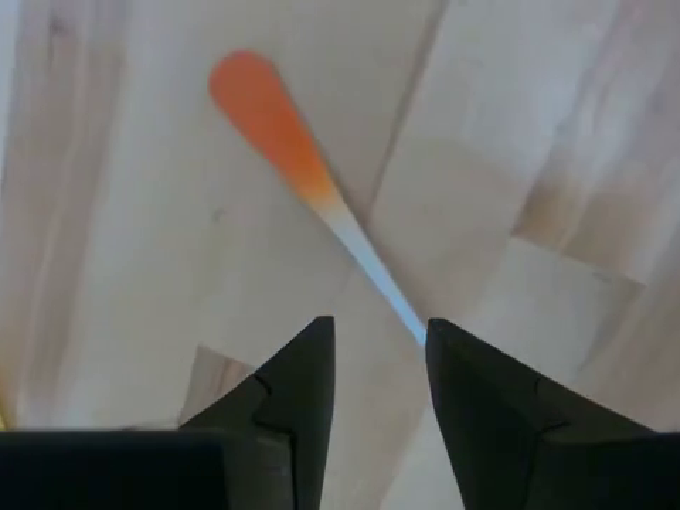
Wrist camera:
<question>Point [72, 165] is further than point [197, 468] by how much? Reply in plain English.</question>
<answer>13.0 cm behind.</answer>
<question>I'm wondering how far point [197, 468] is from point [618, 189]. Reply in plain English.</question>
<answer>roughly 14.4 cm</answer>
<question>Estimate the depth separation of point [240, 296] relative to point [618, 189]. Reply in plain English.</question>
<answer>Looks like 3.0 cm.</answer>
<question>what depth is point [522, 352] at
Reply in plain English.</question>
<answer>I'd say 15.6 cm.</answer>
